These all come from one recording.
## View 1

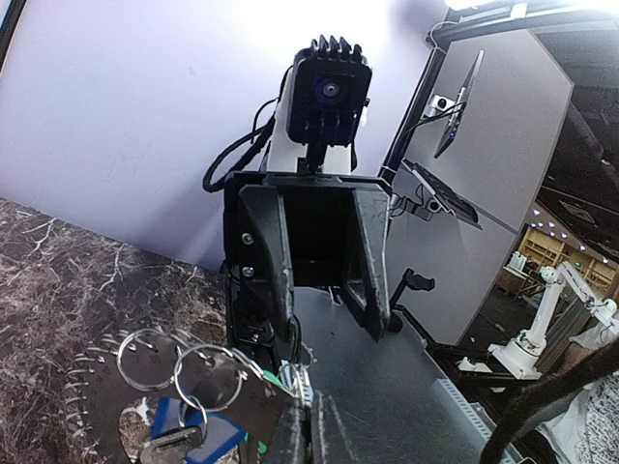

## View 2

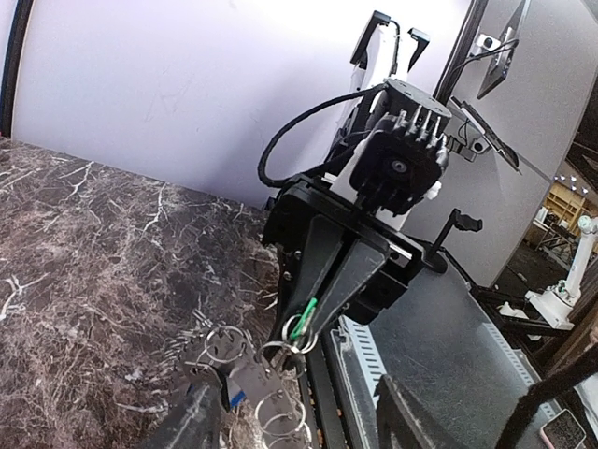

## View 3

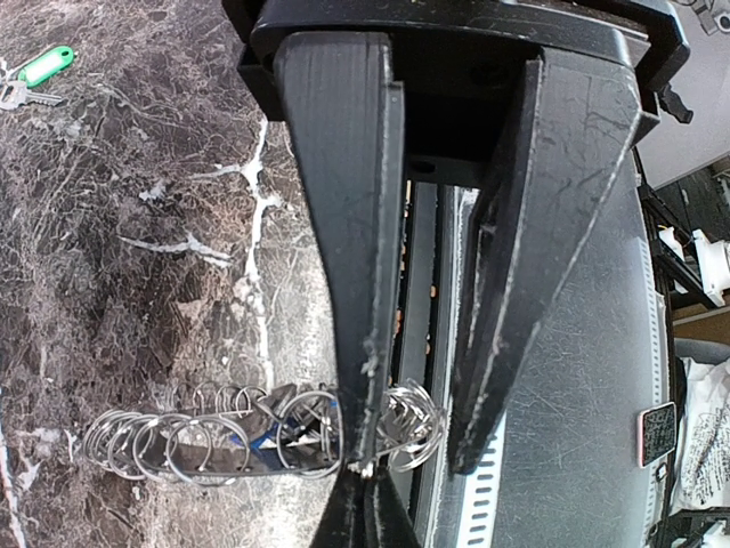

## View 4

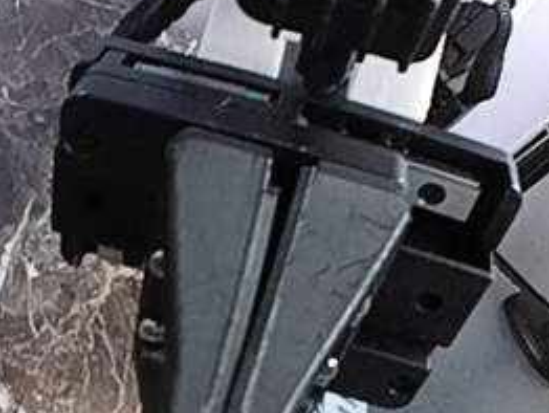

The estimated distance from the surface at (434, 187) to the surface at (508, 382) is 561 millimeters.
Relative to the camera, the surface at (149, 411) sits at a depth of 147 millimeters.
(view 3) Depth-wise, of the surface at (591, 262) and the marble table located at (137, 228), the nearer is the marble table located at (137, 228).
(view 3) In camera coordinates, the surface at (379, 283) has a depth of 63 millimeters.
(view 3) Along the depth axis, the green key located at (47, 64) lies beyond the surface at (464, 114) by 112 millimeters.
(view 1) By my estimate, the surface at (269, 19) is 624 millimeters from the camera.
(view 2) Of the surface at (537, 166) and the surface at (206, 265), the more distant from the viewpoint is the surface at (537, 166).
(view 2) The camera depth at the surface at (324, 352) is 382 millimeters.
